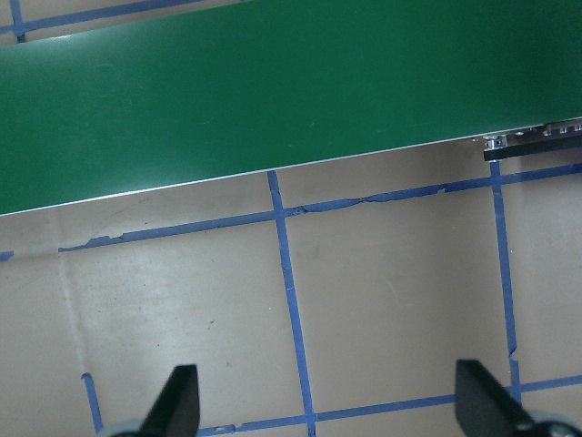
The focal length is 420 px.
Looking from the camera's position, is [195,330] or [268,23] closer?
[268,23]

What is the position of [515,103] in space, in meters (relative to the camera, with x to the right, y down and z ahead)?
(0.199, -0.103, 0.379)

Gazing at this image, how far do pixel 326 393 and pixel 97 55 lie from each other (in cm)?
42.5

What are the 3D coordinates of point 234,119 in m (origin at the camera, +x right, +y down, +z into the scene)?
(-0.053, -0.090, 0.385)

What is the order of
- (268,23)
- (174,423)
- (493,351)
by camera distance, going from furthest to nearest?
(493,351) → (268,23) → (174,423)

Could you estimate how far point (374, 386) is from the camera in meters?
0.488

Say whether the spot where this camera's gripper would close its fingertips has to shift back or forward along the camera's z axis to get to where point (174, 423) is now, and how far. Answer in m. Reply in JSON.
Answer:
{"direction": "back", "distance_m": 0.044}

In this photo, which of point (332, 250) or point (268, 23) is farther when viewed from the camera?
point (332, 250)

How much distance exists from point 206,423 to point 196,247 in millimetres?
210

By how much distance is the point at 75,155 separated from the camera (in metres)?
0.390

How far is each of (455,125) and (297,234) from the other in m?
0.194

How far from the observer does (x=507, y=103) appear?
37.9cm

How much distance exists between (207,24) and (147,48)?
0.059m

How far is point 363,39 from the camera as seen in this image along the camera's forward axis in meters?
0.377

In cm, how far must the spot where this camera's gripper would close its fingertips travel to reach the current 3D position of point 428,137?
28.1

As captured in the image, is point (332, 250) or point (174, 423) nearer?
point (174, 423)

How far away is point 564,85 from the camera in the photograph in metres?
0.377

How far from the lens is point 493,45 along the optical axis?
376 mm

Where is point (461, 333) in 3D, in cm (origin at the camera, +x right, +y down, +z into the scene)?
(19.1, 13.0, 47.9)

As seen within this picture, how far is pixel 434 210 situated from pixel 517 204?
0.299 feet

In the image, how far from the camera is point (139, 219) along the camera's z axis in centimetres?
46.8

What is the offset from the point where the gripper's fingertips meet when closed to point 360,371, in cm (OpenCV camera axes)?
(6.6, 11.8, 32.6)

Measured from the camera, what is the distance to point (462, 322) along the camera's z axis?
47.8 cm

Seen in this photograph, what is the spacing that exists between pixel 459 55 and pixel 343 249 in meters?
0.223

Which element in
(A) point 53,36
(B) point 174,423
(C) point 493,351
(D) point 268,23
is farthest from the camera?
(C) point 493,351

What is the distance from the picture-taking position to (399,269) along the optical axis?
1.547ft

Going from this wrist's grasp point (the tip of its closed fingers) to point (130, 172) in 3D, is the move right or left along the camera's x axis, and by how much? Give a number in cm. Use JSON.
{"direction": "left", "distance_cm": 16.1}
